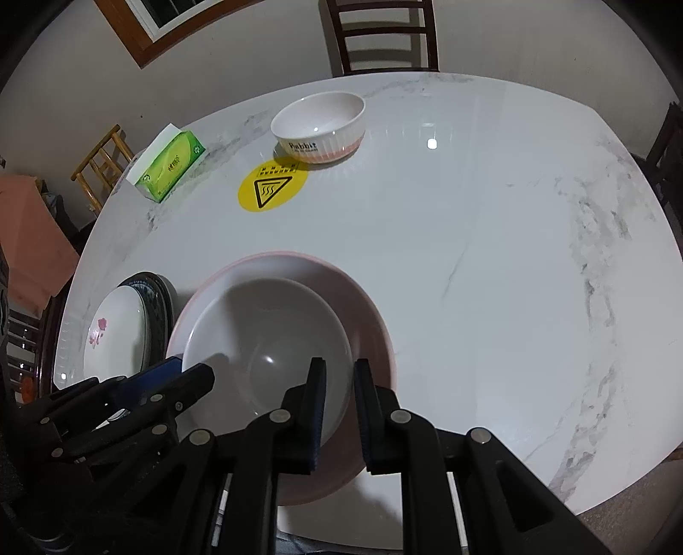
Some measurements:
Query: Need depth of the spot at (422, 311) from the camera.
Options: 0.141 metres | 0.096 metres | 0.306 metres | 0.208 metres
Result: 0.208 metres
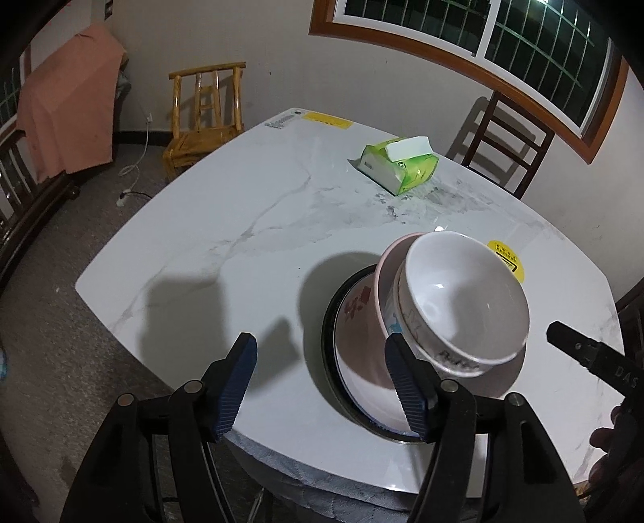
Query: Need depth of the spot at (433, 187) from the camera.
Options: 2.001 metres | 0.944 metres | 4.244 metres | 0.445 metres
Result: 0.445 metres
